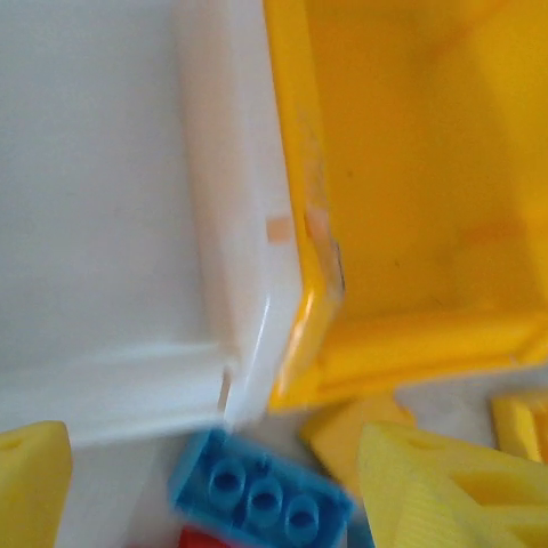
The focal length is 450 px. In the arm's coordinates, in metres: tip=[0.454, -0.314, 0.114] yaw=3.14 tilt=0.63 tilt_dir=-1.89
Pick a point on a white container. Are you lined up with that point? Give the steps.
White container: at (73, 244)
Where the gripper would land if lowered straight down: (163, 394)
Error right in the picture: about -0.037 m
Error up in the picture: about 0.060 m
Picture right, in the arm's axes = (cos(yaw), sin(yaw)) = (cos(3.14), sin(3.14)) = (-1.000, 0.002)
Picture up, in the arm's axes = (-sin(yaw), cos(yaw)) = (-0.002, -1.000)
Move = error right * picture right + error up * picture up = -0.037 * (-1.000, 0.002) + 0.060 * (-0.002, -1.000) = (0.037, -0.060) m
New position = tip + move = (0.454, -0.314) + (0.037, -0.060) = (0.491, -0.374) m
Distance to move = sqrt(0.037^2 + (-0.060)^2) = 0.070 m
Lined up (within 0.02 m)? 0.070 >= 0.02, so no
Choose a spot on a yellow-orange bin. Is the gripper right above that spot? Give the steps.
Yellow-orange bin: at (430, 113)
Where the gripper would land if lowered straight down: (163, 394)
Error right in the picture: about 0.125 m
Error up in the picture: about 0.127 m
Picture right, in the arm's axes = (cos(yaw), sin(yaw)) = (cos(3.14), sin(3.14)) = (-1.000, 0.002)
Picture up, in the arm's axes = (-sin(yaw), cos(yaw)) = (-0.002, -1.000)
Move = error right * picture right + error up * picture up = 0.125 * (-1.000, 0.002) + 0.127 * (-0.002, -1.000) = (-0.125, -0.127) m
New position = tip + move = (0.454, -0.314) + (-0.125, -0.127) = (0.329, -0.441) m
Distance to move = sqrt((-0.125)^2 + (-0.127)^2) = 0.178 m
Lined up (within 0.02 m)? 0.178 >= 0.02, so no
